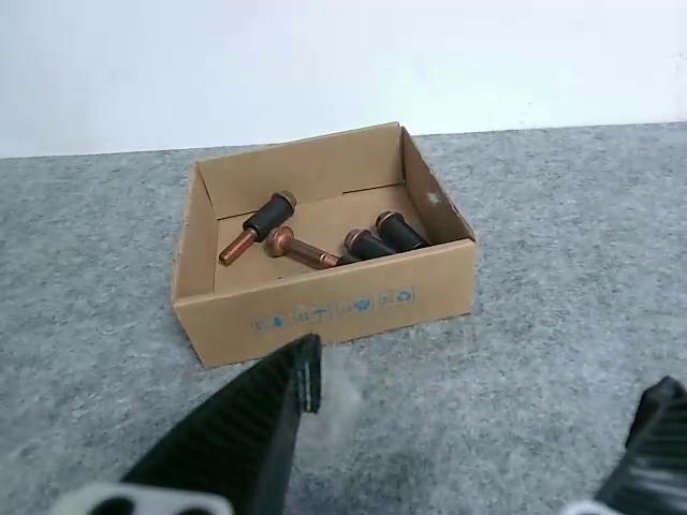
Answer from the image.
What is the depth value of the cardboard box at (322, 307) in mm?
246mm.
camera to point (156, 285) distance pls
(Unit: mm)
320mm.
quick q: point (258, 81) under 210mm from the cam? (yes/no)
No.
Between point (479, 298) and point (554, 498), what's closest to the camera?
Point (554, 498).
Say the depth of point (409, 436). (Unit: mm)
217mm.
distance camera point (150, 317)
(Unit: mm)
296mm.
Point (622, 151) — depth in mm?
384mm.
What's the spatial distance between point (554, 498) and point (258, 81) in mm?
383mm.
